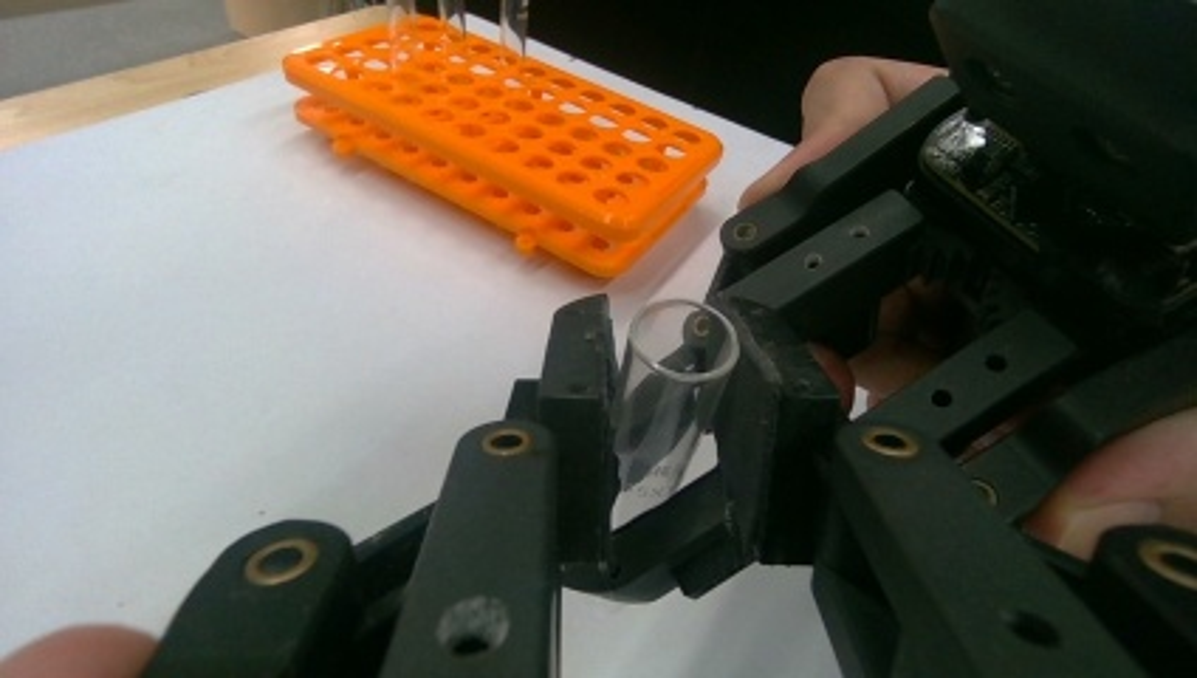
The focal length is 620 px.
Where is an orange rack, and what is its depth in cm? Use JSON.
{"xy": [574, 165], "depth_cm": 32.0}
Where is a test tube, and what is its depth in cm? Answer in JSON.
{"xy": [684, 346], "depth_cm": 9.4}
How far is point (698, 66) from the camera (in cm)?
100.7
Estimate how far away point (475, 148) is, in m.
0.318
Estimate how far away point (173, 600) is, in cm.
19.3
